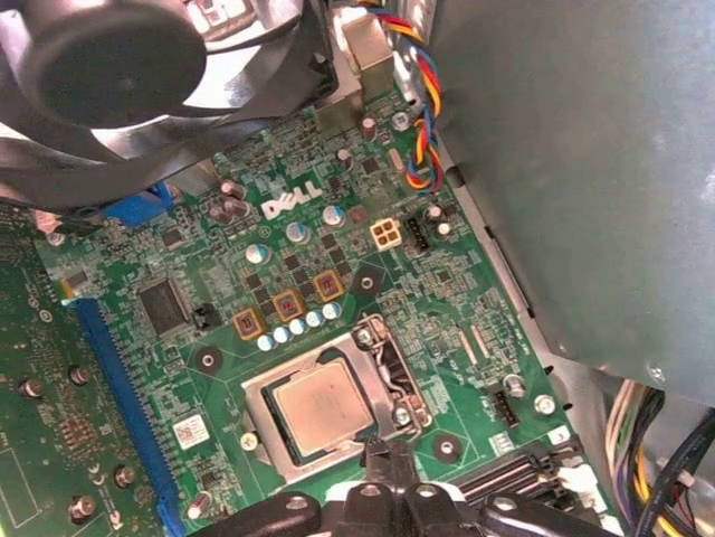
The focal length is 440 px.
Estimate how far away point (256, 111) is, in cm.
13.7
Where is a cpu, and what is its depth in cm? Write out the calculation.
Location: (322, 405)
Endpoints: (287, 424), (358, 389)
Apparent size = sqrt((358 - 287)^2 + (424 - 389)^2) = 79 px
Actual size: about 3.2 cm
Distance = focal length * actual size / apparent size = 440 * 3.2 / 79 = 17.8 cm
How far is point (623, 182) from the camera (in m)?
0.093
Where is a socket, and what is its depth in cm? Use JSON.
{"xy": [385, 359], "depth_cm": 18.4}
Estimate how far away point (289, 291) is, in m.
0.181
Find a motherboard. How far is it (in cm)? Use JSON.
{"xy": [468, 291], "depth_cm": 18.7}
